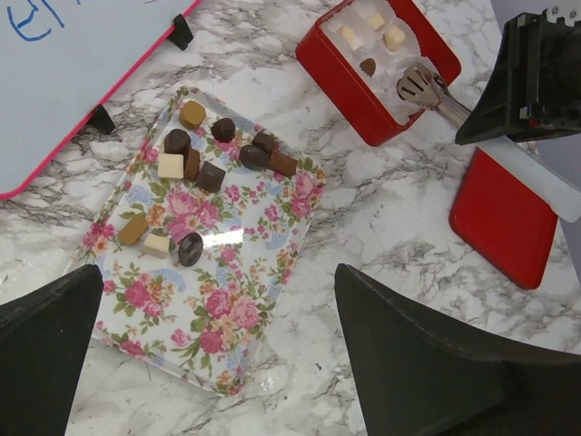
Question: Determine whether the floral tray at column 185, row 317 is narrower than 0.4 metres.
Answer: Yes.

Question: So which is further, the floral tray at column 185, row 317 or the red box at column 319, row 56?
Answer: The red box.

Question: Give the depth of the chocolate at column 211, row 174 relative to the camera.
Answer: 0.434 metres.

